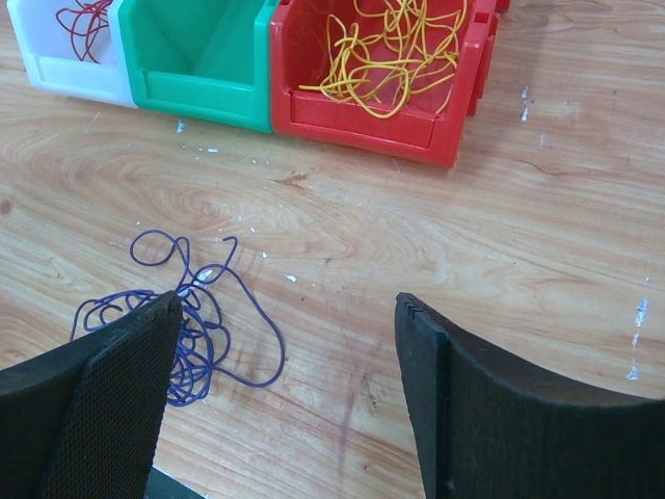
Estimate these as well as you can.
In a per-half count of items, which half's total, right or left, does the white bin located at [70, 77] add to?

left

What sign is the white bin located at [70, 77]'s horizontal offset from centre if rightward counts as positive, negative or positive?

negative

